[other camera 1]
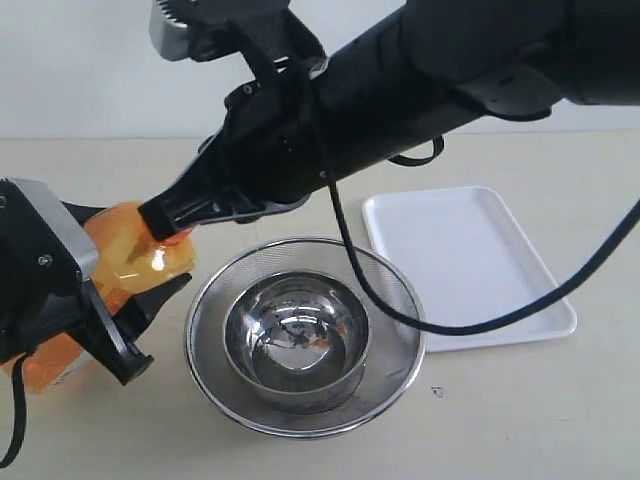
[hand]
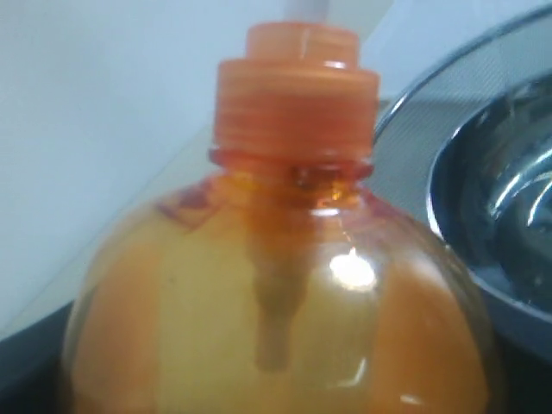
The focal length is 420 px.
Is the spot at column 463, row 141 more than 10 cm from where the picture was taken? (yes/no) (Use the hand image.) yes
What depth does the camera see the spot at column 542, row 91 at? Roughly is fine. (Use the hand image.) ~21 cm
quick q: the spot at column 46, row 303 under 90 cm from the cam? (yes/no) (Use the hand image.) yes
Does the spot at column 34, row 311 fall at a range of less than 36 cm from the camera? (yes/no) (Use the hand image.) no
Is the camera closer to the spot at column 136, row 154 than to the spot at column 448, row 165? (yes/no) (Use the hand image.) no
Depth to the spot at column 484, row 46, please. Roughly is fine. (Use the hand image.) ~24 cm
